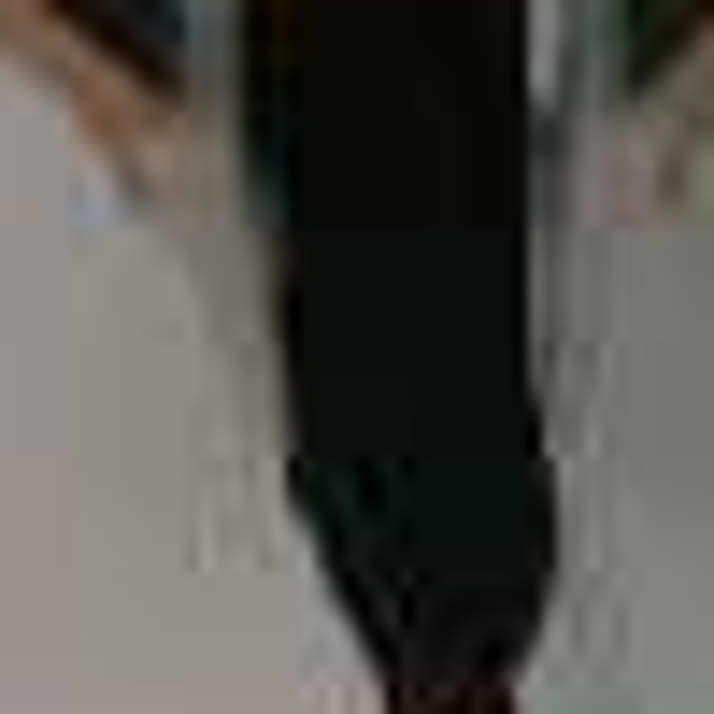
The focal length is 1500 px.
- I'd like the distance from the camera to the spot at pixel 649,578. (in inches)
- 21.9 in.
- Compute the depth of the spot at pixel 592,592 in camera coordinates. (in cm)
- 55.8 cm.
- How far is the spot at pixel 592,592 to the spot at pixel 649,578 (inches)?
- 0.9 in.
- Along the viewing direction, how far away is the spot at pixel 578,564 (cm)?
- 55.4 cm.
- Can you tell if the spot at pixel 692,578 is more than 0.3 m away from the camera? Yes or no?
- Yes.
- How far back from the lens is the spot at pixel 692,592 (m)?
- 0.560 m.
